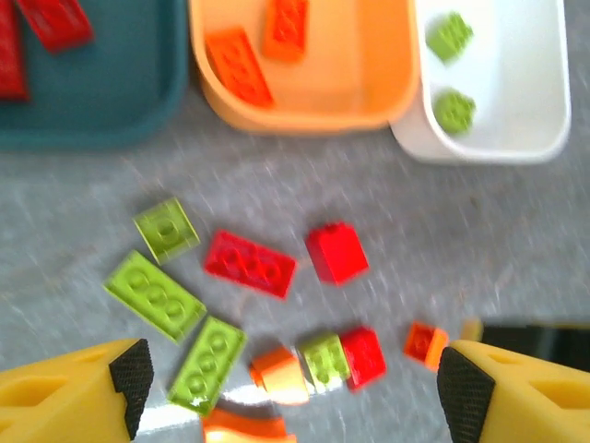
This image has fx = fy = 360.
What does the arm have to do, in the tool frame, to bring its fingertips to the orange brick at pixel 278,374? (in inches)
0.4 inches to the left, then 5.4 inches down, then 4.5 inches forward
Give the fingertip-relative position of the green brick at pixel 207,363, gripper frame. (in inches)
2.5 inches to the left, then 5.3 inches down, then 4.8 inches forward
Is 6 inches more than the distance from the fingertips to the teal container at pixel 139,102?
No
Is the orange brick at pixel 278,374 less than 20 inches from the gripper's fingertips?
Yes
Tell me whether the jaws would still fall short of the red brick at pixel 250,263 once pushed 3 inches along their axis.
Yes
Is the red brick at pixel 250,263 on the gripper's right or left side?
Left
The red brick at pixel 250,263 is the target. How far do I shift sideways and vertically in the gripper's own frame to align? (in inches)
1.3 inches to the left, then 2.8 inches down
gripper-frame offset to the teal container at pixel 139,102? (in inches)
4.5 inches to the left, then 1.4 inches up, then 8.0 inches forward
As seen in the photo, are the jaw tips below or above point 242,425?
Above
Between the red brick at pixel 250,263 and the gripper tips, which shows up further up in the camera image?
The red brick at pixel 250,263
